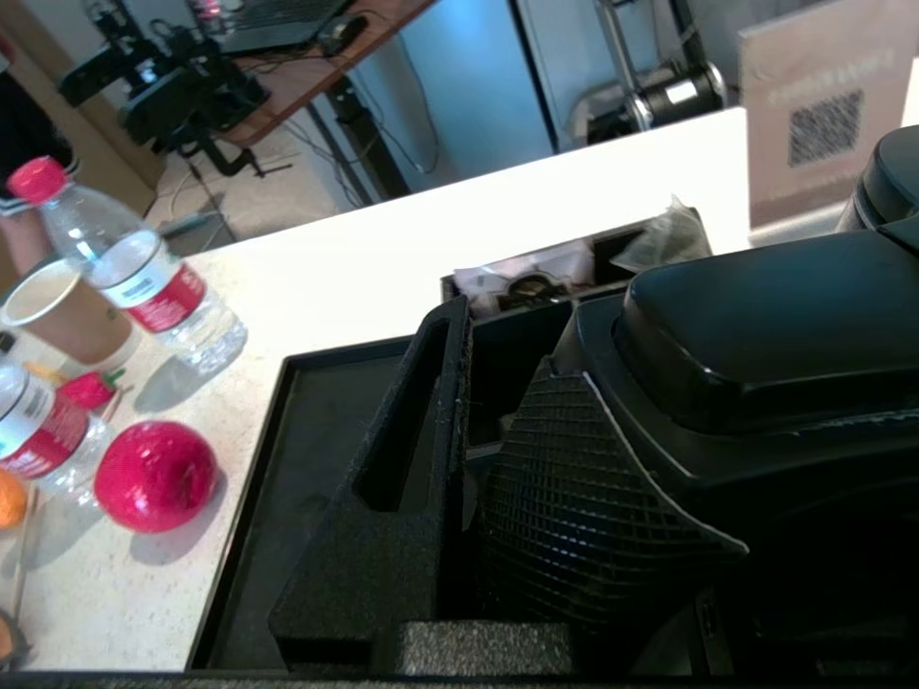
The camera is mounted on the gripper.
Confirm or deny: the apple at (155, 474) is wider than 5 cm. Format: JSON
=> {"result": true}
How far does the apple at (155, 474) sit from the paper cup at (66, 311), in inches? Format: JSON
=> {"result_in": 10}
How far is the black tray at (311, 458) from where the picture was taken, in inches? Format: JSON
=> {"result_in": 18}
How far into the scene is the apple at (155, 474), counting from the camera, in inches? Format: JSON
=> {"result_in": 17}
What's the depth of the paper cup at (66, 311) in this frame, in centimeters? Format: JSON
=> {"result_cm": 56}
